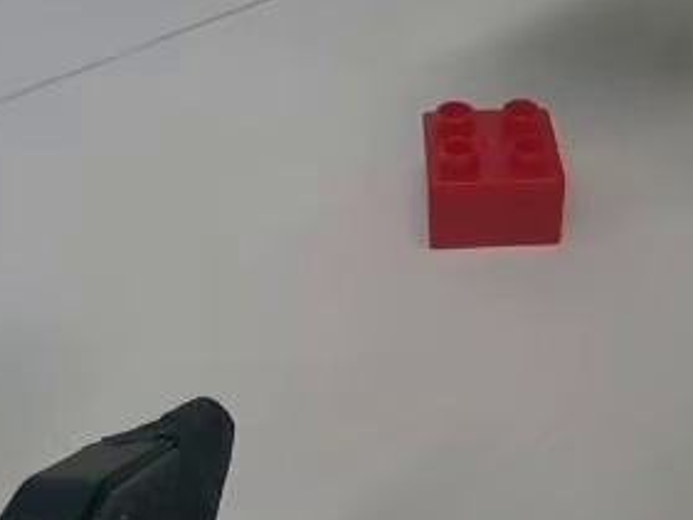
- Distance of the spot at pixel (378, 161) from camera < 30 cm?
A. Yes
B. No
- A
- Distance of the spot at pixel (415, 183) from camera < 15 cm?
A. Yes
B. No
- B
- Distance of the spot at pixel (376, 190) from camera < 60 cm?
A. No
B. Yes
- B
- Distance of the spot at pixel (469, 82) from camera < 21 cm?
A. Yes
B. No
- B
